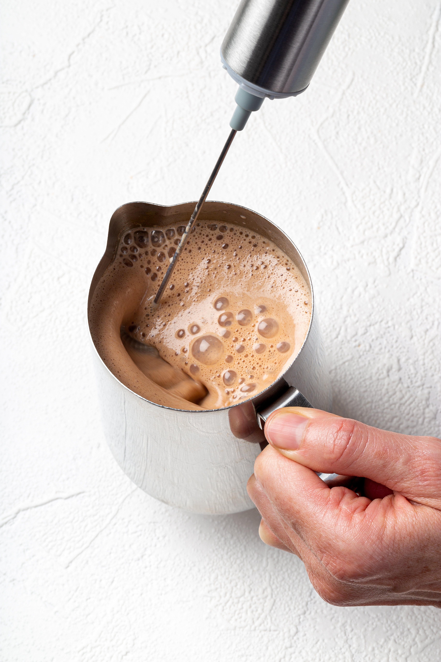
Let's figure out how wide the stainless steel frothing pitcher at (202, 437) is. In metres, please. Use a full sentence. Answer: The breadth of the stainless steel frothing pitcher at (202, 437) is about 0.086 metres.
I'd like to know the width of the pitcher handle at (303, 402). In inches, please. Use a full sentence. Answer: A gripper closing on the pitcher handle at (303, 402) needs an opening of about 0.7 inches.
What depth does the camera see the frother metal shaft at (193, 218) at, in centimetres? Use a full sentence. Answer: The frother metal shaft at (193, 218) sits 33.2 centimetres from the camera.
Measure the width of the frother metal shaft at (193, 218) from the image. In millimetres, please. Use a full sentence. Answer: Width-wise, the frother metal shaft at (193, 218) comes in at 2 millimetres.
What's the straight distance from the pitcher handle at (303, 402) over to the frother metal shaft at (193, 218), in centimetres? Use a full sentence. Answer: Going straight from the pitcher handle at (303, 402) to the frother metal shaft at (193, 218) covers 8.2 centimetres.
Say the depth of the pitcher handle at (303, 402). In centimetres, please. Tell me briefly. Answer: The depth of the pitcher handle at (303, 402) is 30.7 centimetres.
